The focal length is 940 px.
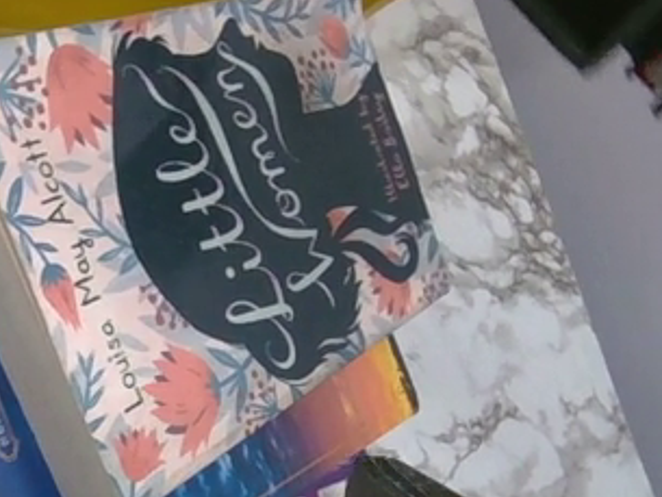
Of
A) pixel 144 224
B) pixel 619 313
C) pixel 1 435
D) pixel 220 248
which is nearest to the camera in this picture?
pixel 1 435

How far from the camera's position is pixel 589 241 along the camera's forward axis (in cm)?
81.9

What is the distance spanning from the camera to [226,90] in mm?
309

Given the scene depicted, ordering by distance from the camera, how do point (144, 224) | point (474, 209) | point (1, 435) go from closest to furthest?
point (1, 435) → point (144, 224) → point (474, 209)

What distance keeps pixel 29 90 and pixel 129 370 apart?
0.078 m

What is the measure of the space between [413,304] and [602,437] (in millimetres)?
412

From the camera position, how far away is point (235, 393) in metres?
0.279

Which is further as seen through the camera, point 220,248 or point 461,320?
point 461,320

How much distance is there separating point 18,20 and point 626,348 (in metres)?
0.569

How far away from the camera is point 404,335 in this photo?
1.899ft

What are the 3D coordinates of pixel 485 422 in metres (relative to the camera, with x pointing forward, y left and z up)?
(0.617, -0.093, -0.110)

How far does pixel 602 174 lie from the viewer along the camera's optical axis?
81.0 centimetres

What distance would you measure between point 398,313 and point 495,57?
53.0 cm

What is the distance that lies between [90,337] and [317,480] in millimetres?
125

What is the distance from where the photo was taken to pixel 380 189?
37.0 cm

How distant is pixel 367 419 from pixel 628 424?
500mm

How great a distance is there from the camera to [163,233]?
10.65 inches

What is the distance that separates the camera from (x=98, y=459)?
232mm

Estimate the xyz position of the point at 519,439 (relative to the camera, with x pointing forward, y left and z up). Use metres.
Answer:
(0.640, -0.119, -0.125)

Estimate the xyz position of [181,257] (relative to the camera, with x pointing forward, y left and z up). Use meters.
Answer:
(0.275, 0.044, -0.002)

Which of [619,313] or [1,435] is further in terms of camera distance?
[619,313]

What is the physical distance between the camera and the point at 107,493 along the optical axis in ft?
0.768

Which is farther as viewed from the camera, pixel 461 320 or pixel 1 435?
pixel 461 320
